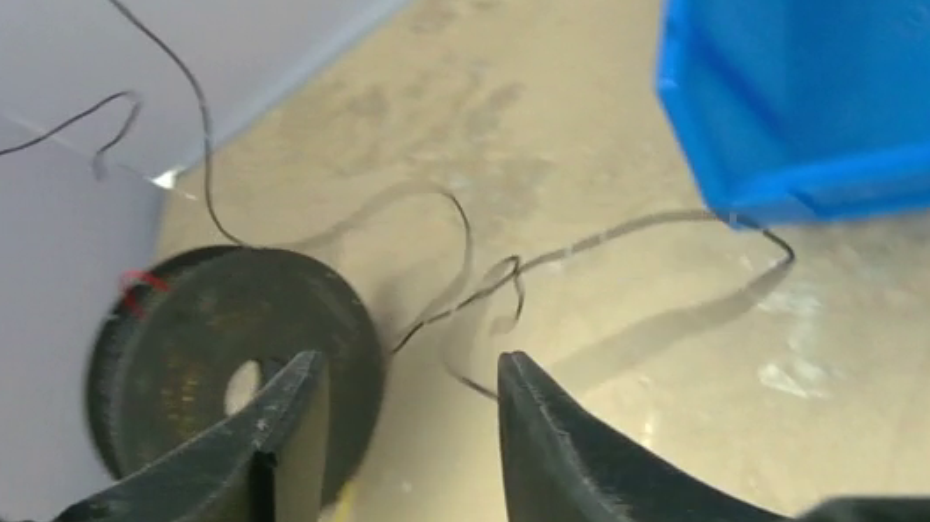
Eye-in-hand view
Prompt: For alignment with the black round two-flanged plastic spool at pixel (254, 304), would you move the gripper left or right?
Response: left

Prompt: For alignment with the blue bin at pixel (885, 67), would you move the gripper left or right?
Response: right

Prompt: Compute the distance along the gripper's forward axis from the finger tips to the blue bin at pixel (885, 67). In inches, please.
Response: ~9.6 in

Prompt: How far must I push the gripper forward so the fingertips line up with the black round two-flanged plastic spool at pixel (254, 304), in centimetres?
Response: ~22.2 cm

